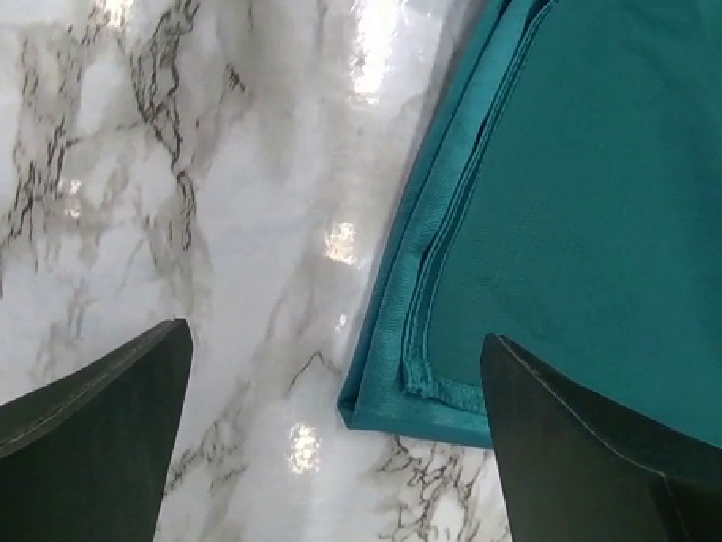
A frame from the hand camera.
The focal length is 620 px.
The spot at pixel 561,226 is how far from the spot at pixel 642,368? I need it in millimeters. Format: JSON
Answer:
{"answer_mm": 70}
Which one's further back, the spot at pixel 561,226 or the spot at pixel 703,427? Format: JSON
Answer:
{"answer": "spot at pixel 703,427"}
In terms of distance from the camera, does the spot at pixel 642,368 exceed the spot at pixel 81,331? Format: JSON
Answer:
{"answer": true}
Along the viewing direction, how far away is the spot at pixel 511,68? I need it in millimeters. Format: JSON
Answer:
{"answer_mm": 192}
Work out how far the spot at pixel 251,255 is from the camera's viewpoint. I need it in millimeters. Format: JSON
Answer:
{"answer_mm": 179}
